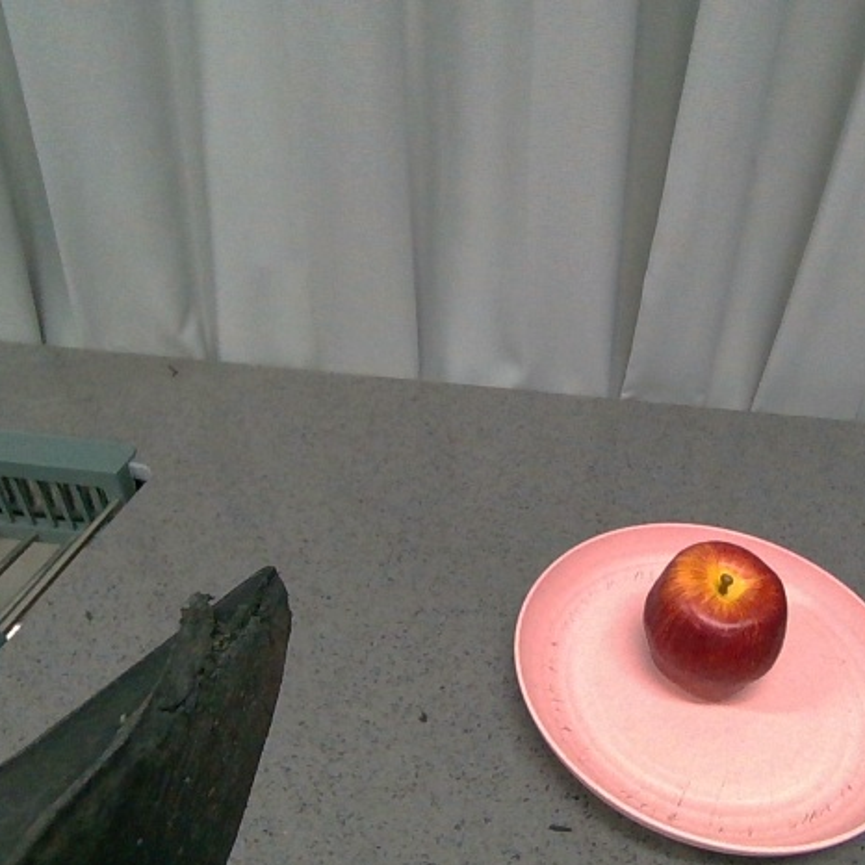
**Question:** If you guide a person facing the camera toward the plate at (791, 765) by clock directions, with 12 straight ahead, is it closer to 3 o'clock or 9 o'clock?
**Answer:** 9 o'clock

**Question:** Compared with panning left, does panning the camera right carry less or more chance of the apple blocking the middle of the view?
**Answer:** more

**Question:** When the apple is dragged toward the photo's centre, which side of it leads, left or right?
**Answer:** left

